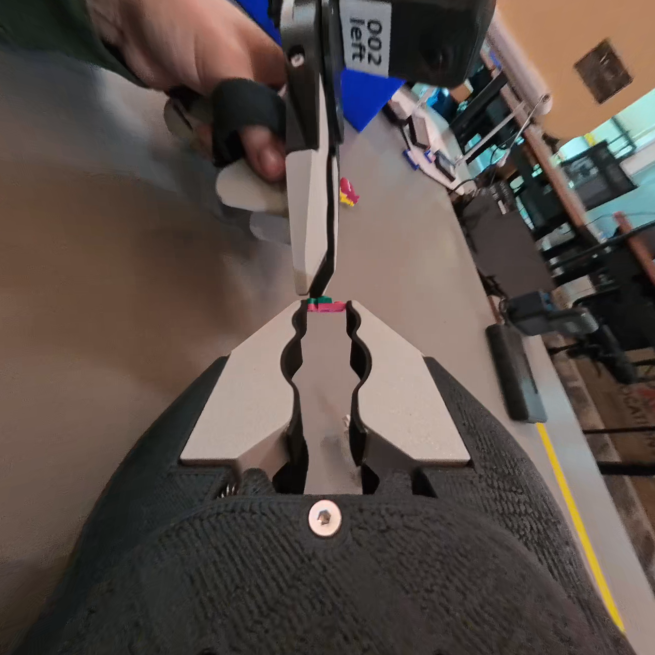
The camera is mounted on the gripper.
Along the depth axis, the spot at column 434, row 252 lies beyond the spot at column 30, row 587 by 295 mm.
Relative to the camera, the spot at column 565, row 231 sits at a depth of 1955 mm.
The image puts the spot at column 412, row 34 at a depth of 151 mm.
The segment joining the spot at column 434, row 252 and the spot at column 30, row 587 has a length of 437 mm.
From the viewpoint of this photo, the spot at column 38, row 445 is 109 mm away.
